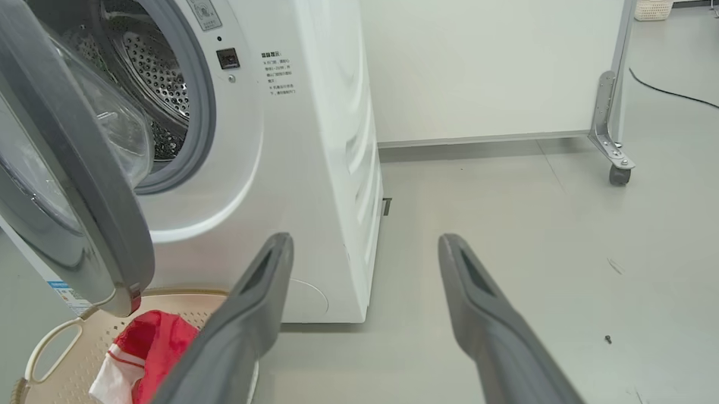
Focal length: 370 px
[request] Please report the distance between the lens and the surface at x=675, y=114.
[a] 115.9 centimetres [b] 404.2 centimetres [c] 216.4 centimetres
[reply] [a] 115.9 centimetres
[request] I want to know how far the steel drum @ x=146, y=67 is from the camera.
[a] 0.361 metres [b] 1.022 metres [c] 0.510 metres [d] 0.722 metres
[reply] [d] 0.722 metres
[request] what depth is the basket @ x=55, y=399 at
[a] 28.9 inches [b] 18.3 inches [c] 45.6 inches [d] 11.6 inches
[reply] [b] 18.3 inches
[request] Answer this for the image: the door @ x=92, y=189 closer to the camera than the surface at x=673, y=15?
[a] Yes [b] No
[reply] [a] Yes
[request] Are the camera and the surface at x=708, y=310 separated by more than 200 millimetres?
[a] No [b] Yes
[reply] [b] Yes
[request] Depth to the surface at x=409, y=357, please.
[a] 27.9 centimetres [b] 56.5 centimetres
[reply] [b] 56.5 centimetres
